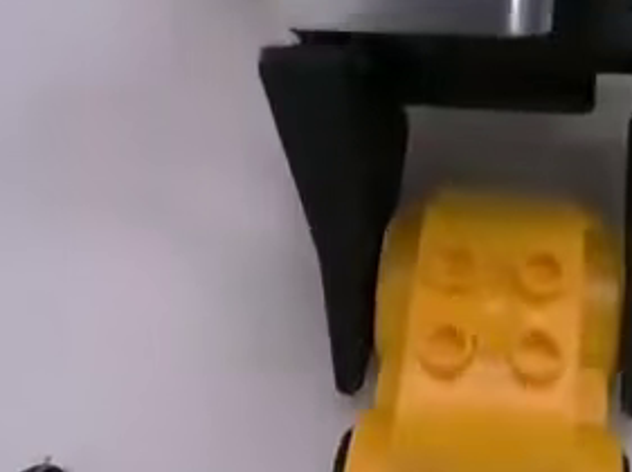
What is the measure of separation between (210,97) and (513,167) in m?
0.095

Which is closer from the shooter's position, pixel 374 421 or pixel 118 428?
pixel 374 421

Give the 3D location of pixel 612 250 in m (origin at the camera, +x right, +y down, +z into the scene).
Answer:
(0.066, 0.003, 0.188)

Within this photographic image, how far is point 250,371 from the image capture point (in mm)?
227

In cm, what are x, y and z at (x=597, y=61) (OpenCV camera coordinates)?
(5.5, -3.5, 16.6)

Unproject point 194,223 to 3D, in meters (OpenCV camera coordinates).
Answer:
(-0.032, -0.004, 0.252)

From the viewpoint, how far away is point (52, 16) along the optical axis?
301 mm

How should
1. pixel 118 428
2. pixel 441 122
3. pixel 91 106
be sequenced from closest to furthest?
pixel 118 428 < pixel 441 122 < pixel 91 106

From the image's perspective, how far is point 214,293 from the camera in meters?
0.240

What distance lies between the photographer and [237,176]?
258 mm

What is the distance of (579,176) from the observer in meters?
0.240

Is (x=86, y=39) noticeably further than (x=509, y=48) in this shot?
Yes

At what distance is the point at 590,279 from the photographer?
17.7 centimetres

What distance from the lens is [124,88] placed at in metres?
0.281

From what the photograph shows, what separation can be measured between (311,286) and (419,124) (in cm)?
5.9

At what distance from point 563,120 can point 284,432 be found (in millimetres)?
118

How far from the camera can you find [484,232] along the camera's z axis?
18.1cm

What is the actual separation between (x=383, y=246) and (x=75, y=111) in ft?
0.404

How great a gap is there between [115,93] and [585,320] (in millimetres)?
168

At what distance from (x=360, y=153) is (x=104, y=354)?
0.092 meters

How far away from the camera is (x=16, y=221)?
0.856ft

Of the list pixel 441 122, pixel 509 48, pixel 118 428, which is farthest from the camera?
pixel 441 122

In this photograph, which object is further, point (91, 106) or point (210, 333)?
point (91, 106)
